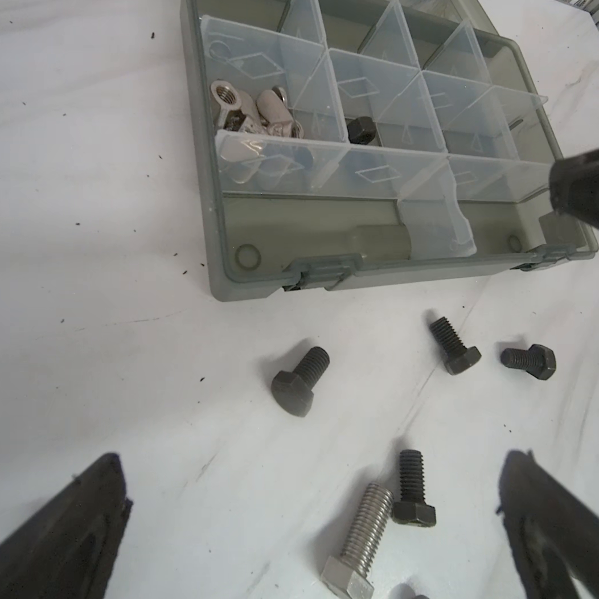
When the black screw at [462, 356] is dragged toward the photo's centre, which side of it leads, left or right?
Left
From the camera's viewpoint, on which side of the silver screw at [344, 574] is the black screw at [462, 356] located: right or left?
Right
